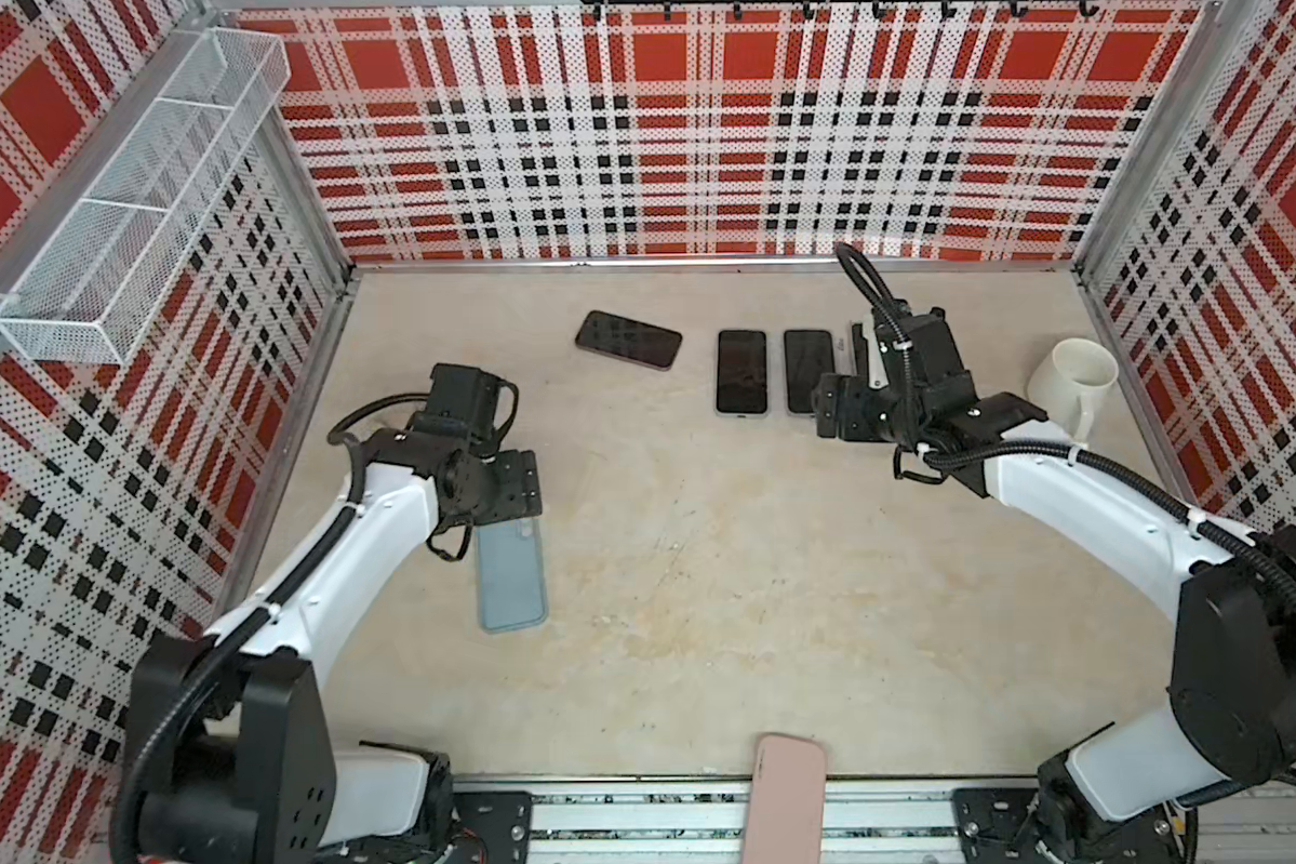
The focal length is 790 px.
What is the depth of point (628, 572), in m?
0.92
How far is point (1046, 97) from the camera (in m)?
1.06
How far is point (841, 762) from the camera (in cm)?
78.4
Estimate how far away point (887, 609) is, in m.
0.90
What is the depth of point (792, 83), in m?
1.05
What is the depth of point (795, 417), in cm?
104.8
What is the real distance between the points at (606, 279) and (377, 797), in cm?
80.0
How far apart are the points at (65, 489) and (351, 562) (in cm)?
41.7
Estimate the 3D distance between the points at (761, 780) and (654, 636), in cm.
18.6
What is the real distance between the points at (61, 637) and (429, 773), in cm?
37.1
